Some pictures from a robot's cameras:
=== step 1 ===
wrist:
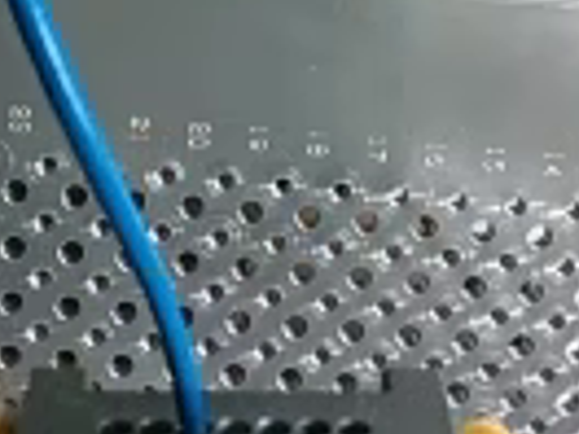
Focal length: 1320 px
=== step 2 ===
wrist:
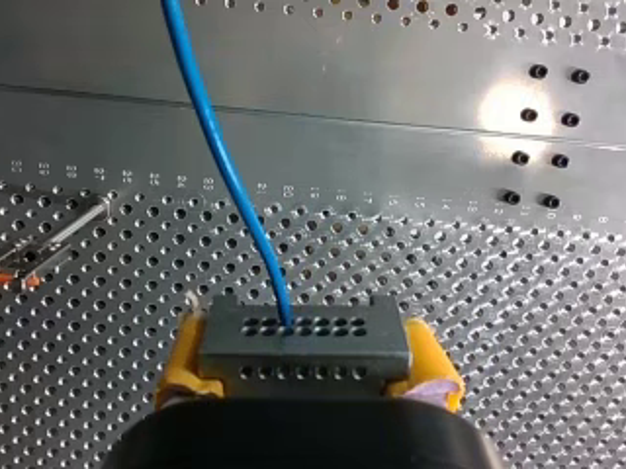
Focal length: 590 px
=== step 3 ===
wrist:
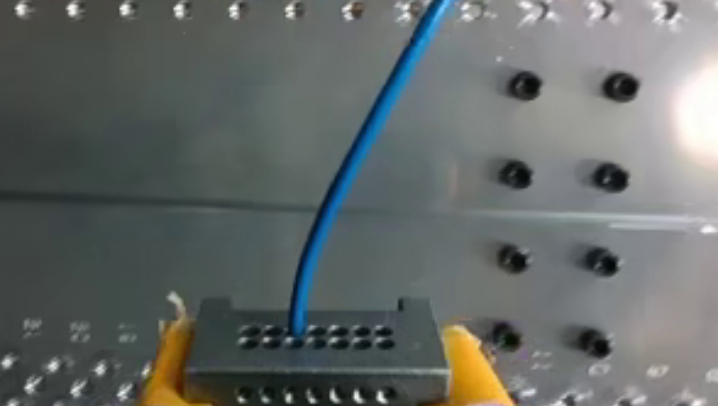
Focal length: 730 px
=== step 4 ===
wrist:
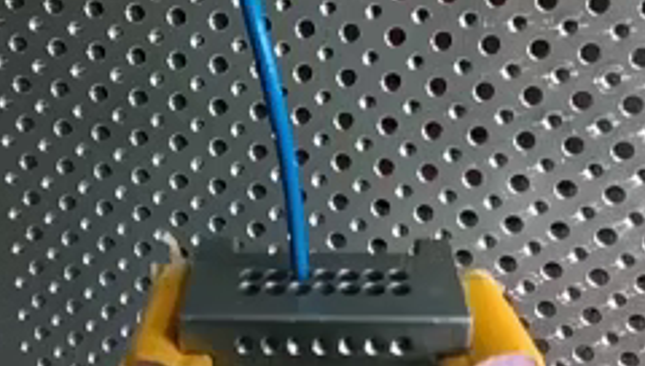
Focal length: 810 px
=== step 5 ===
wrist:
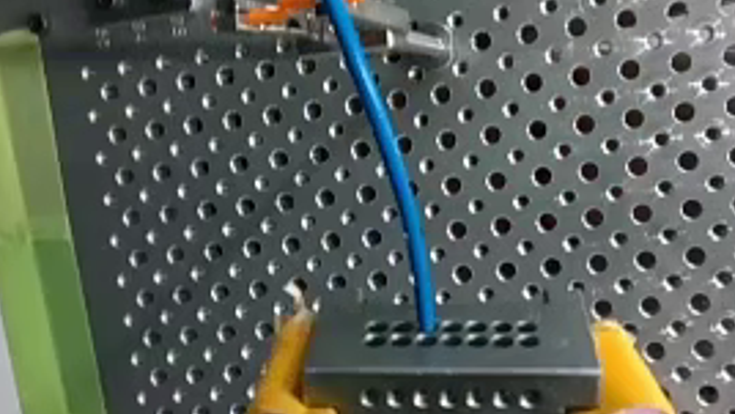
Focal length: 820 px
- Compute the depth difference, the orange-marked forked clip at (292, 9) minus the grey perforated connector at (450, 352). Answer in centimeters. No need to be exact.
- around 9 cm
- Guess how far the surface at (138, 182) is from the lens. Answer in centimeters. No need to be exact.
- around 41 cm
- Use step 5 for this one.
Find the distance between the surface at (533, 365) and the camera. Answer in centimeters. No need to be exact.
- around 11 cm
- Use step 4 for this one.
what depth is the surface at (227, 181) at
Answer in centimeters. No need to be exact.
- around 39 cm
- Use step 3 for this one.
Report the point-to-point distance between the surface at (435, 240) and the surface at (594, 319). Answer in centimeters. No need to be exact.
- around 6 cm
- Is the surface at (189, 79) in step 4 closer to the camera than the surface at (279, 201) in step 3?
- nope
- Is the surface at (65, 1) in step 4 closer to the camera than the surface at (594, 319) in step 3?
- nope
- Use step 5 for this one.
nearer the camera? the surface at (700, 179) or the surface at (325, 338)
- the surface at (325, 338)
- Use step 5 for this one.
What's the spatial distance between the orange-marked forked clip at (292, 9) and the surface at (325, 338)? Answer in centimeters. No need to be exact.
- around 11 cm
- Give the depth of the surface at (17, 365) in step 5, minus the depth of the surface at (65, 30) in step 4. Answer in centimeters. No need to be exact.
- 7 cm
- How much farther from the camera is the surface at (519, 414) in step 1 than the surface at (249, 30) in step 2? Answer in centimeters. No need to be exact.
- 7 cm
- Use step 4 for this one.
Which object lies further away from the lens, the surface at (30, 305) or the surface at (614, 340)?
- the surface at (30, 305)
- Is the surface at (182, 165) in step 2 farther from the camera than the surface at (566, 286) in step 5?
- yep
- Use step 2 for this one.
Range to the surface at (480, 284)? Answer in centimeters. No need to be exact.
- around 47 cm
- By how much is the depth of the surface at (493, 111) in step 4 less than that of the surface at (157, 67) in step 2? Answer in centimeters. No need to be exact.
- 6 cm
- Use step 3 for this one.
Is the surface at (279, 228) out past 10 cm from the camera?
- yep
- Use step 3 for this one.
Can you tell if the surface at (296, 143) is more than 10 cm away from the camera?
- yep
